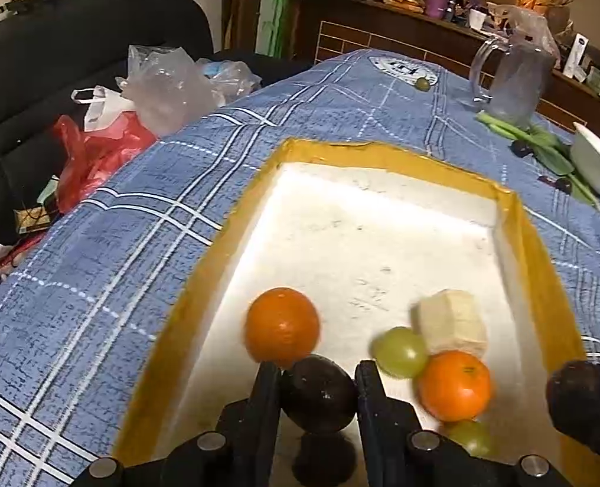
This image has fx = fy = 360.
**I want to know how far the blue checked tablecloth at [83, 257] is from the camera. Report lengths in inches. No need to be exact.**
7

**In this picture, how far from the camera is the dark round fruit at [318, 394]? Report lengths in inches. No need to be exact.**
4

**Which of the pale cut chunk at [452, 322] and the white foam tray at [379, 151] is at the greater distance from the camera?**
white foam tray

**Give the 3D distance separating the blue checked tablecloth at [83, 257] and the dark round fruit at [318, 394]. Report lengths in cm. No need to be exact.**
16

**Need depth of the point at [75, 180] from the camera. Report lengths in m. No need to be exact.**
0.52

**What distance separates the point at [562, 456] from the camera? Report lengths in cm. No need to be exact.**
12

